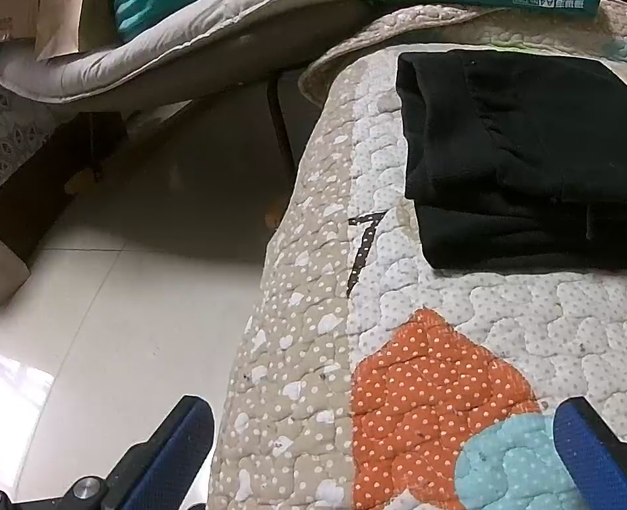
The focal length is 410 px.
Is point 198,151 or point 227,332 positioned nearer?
point 227,332

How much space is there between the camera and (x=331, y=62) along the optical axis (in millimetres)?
462

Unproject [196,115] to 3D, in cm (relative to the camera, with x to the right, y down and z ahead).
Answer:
(-38.3, -44.0, 120.9)

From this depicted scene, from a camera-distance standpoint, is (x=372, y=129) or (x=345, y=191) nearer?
(x=345, y=191)

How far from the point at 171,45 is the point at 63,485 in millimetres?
663

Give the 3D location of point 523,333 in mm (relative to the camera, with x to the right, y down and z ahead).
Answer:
(98, 37, 170)

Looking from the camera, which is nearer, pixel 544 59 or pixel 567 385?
pixel 567 385

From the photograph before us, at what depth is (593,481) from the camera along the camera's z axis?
0.229ft

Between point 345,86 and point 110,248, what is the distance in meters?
0.661

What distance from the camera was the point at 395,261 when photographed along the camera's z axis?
0.721ft

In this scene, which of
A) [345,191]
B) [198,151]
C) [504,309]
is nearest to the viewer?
[504,309]

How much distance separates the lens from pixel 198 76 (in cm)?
49.5

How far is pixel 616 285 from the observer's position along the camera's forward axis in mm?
177

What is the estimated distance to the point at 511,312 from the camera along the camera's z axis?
17.9cm

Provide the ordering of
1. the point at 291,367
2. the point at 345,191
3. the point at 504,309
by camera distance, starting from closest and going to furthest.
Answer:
the point at 504,309, the point at 291,367, the point at 345,191

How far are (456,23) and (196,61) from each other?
13.41 inches

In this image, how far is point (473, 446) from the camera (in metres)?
0.142

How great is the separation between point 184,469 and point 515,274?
17.8cm

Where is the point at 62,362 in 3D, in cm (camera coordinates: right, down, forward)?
(-48.5, 18.8, 64.6)

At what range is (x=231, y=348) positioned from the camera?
610mm

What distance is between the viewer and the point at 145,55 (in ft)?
1.547

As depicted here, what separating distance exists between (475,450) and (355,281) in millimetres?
112

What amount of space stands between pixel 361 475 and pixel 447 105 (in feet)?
0.641
